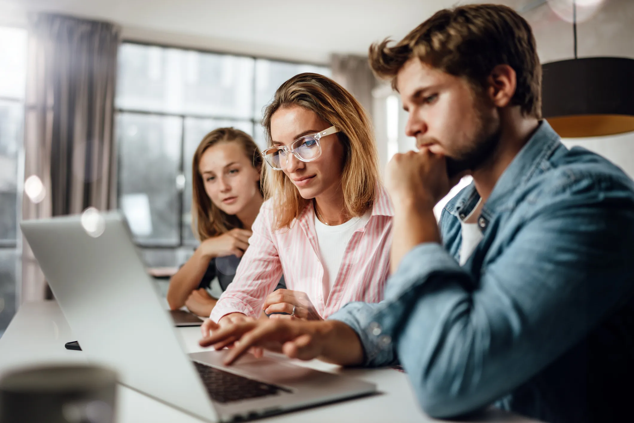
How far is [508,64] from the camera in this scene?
0.84 metres

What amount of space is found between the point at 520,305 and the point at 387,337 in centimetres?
29

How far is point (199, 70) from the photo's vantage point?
5266mm

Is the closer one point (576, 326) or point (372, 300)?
point (576, 326)

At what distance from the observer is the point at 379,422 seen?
574 mm

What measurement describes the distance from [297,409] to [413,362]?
5.9 inches

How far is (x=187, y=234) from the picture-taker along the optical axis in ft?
17.1

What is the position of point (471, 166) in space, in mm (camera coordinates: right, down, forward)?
(256, -74, 835)

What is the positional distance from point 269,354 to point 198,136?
4.64m

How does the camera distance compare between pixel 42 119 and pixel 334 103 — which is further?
pixel 42 119

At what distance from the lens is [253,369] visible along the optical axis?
2.51 feet

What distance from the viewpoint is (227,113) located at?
5375 mm

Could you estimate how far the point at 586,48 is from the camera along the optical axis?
148 inches

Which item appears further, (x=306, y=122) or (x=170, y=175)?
(x=170, y=175)

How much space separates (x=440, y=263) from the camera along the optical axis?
24.6 inches

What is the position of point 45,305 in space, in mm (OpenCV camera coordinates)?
(-928, 322, 1725)

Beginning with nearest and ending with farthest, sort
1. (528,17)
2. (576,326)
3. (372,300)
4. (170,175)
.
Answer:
(576,326) < (372,300) < (528,17) < (170,175)

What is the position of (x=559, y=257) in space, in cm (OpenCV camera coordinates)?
(29, 6, 61)

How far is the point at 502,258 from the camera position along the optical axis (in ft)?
2.16

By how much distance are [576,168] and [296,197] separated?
0.94m

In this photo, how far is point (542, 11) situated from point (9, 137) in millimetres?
4849

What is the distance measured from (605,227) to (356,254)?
793mm

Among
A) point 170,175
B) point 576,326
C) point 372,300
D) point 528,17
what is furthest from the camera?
point 170,175
